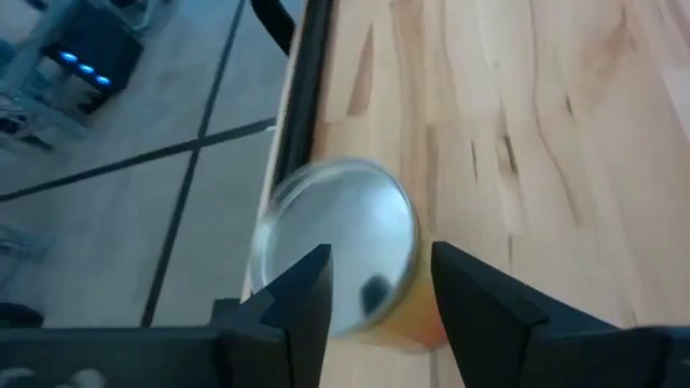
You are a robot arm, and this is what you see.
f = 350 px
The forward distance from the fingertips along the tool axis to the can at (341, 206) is 2.5 centimeters.
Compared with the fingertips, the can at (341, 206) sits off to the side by 1.3 centimeters to the left.
